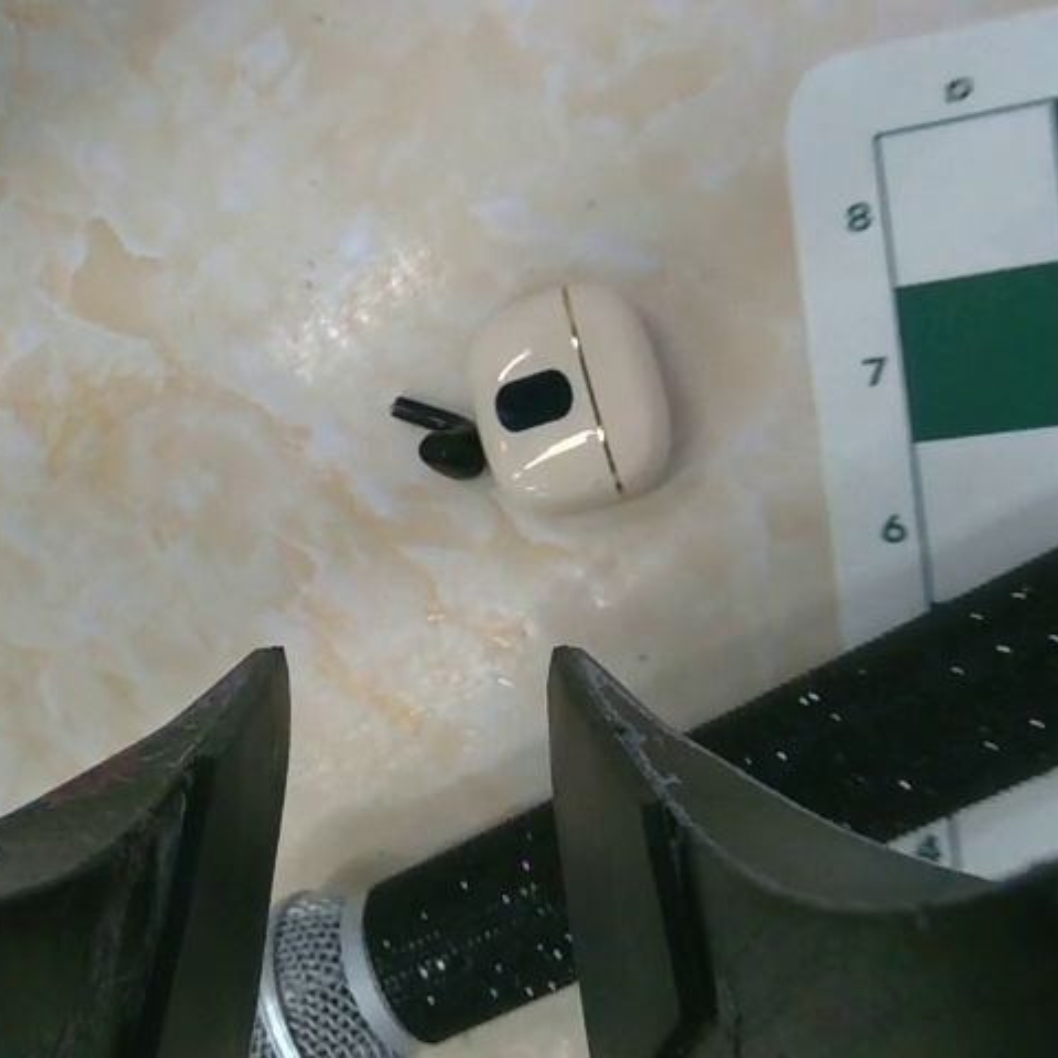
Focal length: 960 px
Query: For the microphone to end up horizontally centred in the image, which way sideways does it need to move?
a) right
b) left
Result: b
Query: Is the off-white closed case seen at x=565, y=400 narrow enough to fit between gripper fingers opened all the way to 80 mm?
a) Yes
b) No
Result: a
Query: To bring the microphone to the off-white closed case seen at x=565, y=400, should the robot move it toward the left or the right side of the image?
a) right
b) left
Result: b
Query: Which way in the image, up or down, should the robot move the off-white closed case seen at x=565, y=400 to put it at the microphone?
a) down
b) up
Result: a
